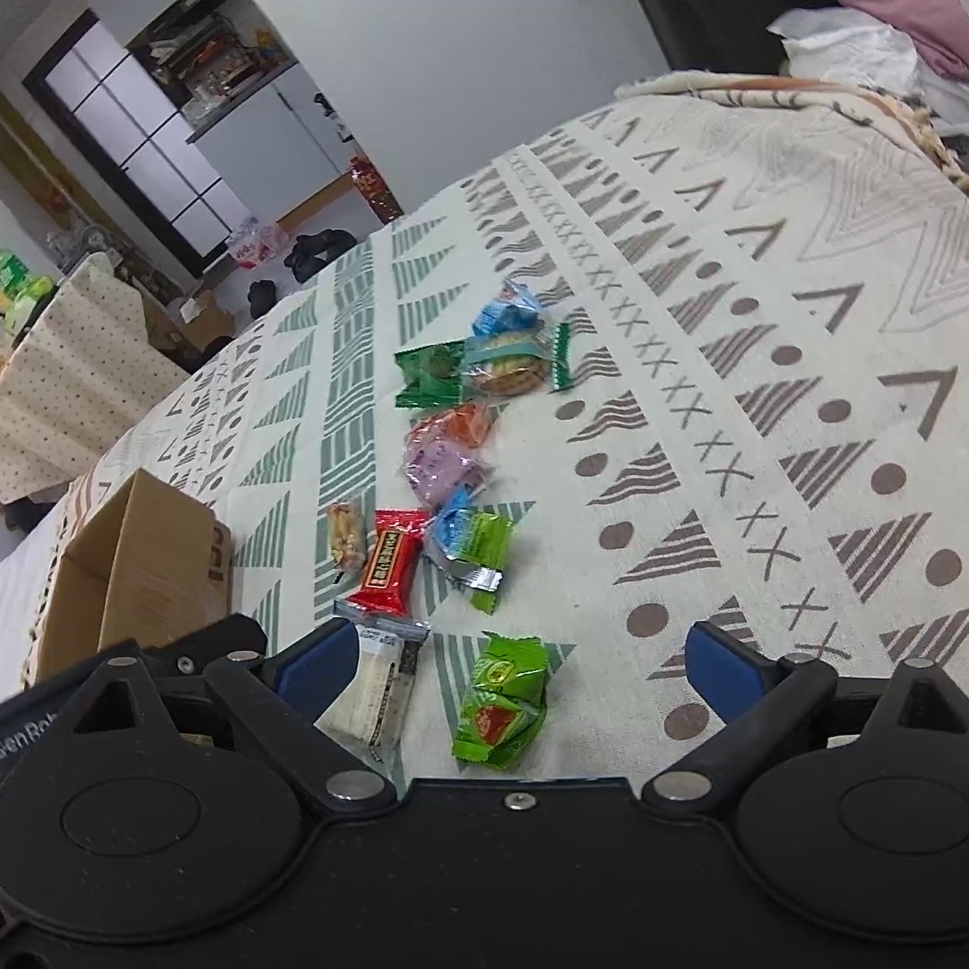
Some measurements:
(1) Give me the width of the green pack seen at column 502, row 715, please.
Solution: Approximately 3.3 cm
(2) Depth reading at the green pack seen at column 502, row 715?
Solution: Approximately 21.4 cm
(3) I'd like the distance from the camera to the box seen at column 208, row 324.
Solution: Approximately 185.1 cm
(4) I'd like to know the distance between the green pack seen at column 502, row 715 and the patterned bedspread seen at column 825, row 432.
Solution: Approximately 18.8 cm
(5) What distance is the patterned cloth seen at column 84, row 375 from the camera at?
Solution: Approximately 76.8 cm
